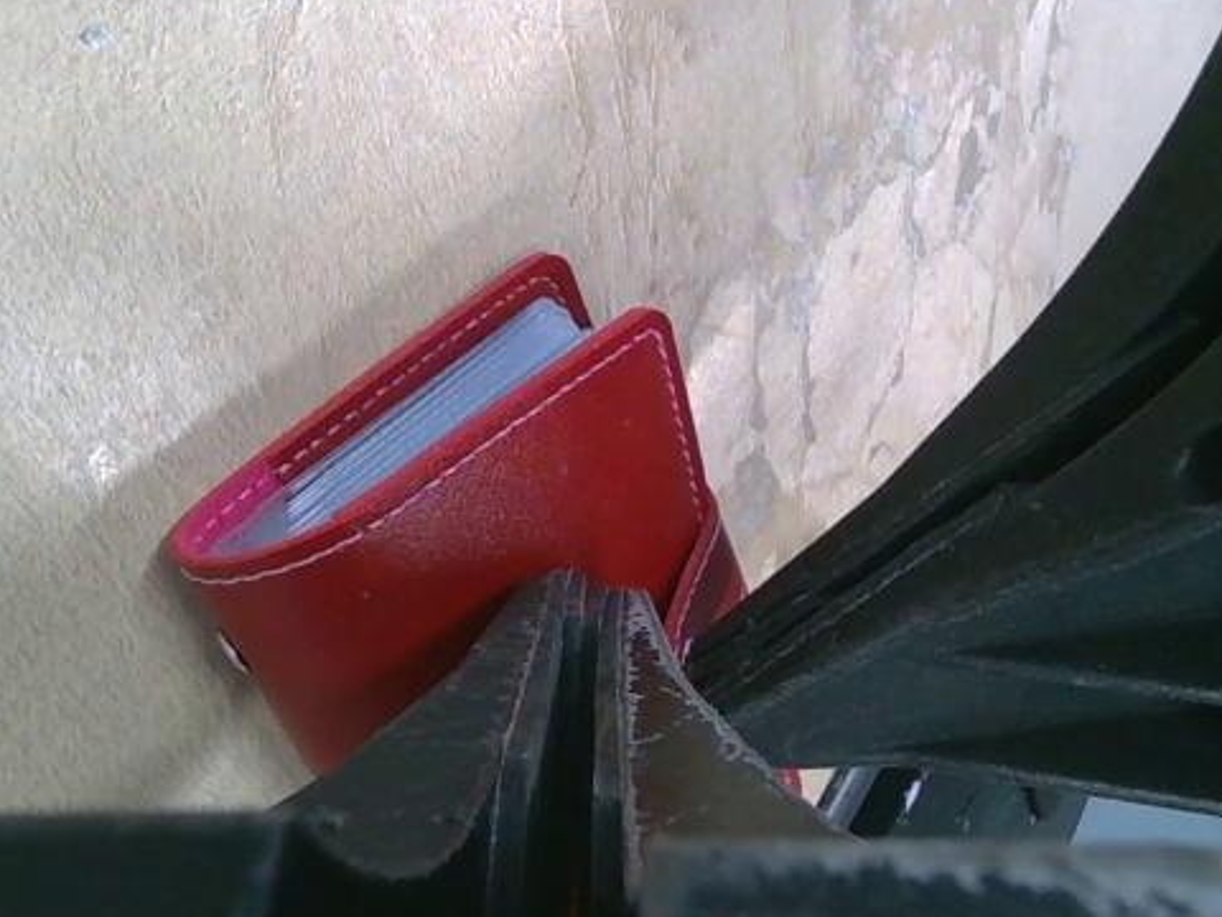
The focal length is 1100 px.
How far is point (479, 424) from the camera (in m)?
0.140
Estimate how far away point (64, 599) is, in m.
0.128
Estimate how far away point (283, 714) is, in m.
0.141
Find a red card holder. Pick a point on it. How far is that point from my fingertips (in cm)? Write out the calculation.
Where the fingertips would meet: at (589, 604), depth ≈ 14.8 cm
Red card holder: at (558, 487), depth ≈ 15.0 cm
Forward = object depth - fingertip depth = 15.0 - 14.8 = 0.2 cm
Right of the fingertips ≈ -0.4 cm
Down from the fingertips ≈ -1.6 cm
Total distance = sqrt(forward^2 + right^2 + down^2) = sqrt(0.2^2 + (-0.4)^2 + (-1.6)^2) = 1.7 cm
